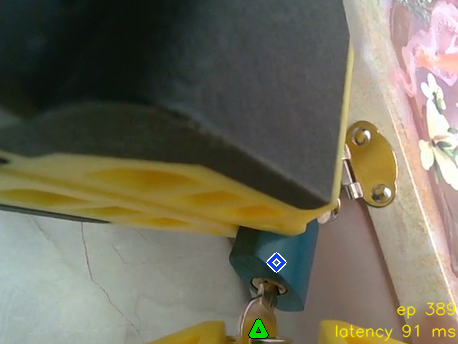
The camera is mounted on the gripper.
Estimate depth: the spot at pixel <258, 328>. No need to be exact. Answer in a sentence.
In this image, the depth of the spot at pixel <258, 328> is roughly 0.09 metres.
